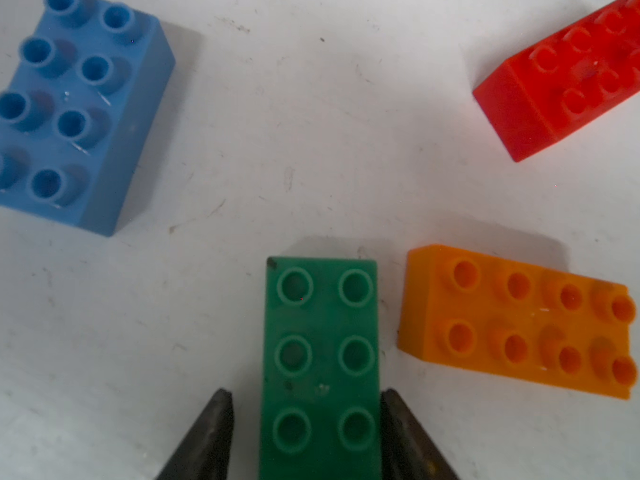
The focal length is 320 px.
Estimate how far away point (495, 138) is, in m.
0.12
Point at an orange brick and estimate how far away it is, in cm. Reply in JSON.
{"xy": [497, 316], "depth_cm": 8.8}
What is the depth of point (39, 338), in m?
0.09
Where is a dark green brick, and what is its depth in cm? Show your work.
Location: (320, 475)
Edge pixels: (263, 385), (378, 385)
Span in pixels = 378 - 263 = 115 px
Real span ~ 2.8 cm
Distance from the camera = focal length * real span / span in pixels = 320 * 2.8 / 115 = 7.8 cm
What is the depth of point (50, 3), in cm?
8.5
